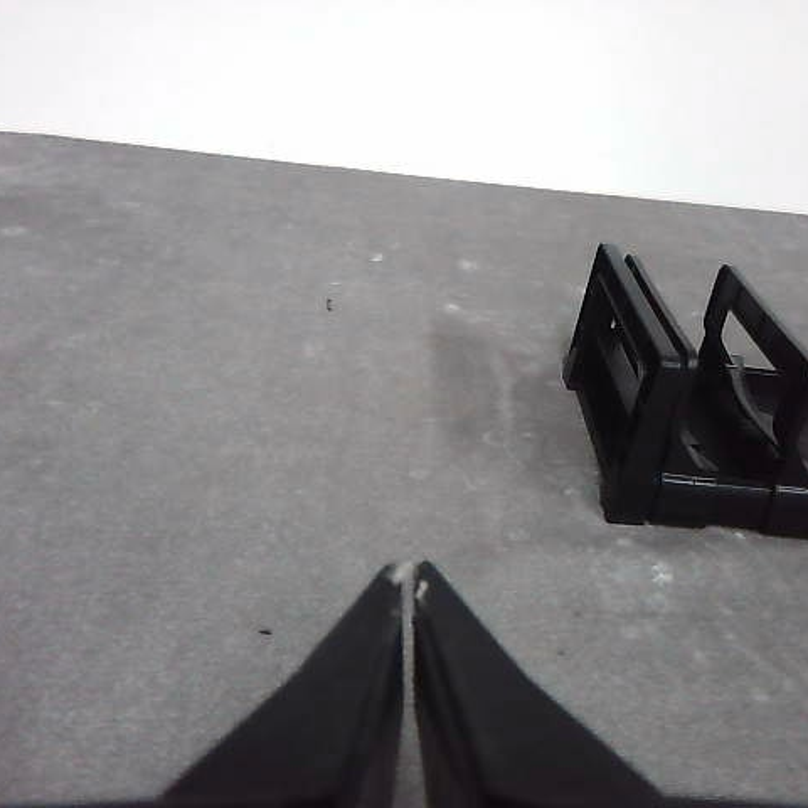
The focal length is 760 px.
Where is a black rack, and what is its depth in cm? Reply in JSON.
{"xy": [790, 450], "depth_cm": 32.4}
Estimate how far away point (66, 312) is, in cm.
42.3
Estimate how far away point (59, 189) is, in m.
0.582
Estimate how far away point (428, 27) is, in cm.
64.7
